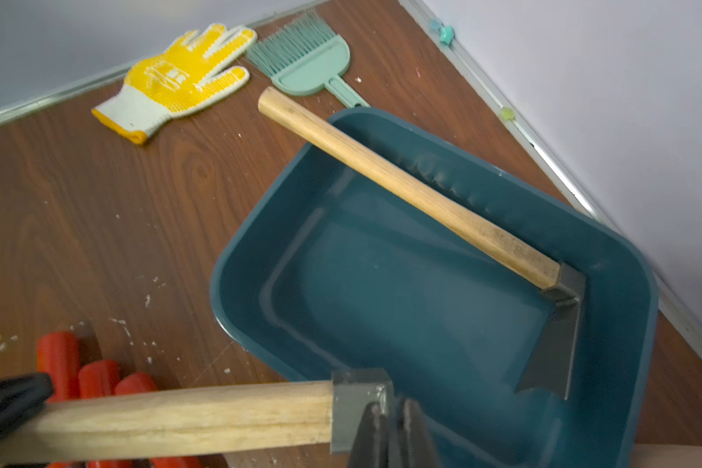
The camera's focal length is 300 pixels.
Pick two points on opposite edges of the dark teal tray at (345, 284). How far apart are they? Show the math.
Physical size ≈ 34.6 cm
Edges: (271, 185), (635, 429)
Size in the image = √((635 − 271)² + (429 − 185)²) = 438 px
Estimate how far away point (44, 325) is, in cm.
29.3
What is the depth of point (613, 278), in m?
0.30
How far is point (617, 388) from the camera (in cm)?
24.7
